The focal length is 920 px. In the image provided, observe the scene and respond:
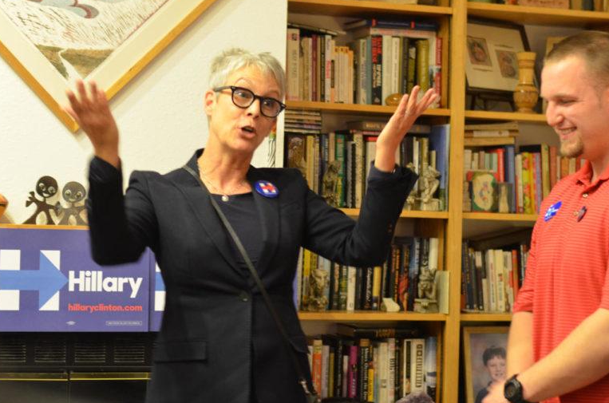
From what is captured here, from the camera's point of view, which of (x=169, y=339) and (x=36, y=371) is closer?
(x=169, y=339)

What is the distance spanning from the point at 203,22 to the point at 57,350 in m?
1.22

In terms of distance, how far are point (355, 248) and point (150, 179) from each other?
45 cm

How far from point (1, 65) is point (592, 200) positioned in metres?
2.07

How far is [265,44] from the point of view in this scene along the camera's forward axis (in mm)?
3283

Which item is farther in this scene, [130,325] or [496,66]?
[496,66]

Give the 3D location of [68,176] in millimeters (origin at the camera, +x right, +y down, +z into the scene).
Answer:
(-801, -84, 3146)

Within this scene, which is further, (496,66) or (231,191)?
(496,66)

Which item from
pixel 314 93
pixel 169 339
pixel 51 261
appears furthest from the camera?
pixel 314 93

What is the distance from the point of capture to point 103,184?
1645 millimetres

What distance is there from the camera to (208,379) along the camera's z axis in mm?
1789

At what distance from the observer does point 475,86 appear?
4.08 metres

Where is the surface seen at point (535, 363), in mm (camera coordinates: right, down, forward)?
(469, 329, 1873)

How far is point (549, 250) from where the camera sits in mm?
1928

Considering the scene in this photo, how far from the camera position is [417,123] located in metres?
4.14

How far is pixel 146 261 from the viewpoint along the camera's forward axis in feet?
10.00

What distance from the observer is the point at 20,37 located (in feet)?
10.2

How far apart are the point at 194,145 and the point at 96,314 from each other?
68cm

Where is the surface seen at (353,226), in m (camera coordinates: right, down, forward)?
(0.10, 0.05, 1.98)

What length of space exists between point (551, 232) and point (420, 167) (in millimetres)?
2069

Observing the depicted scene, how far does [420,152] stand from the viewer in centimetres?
402

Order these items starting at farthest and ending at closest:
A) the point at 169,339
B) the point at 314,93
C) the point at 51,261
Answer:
the point at 314,93 → the point at 51,261 → the point at 169,339

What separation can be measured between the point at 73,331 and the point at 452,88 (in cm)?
190
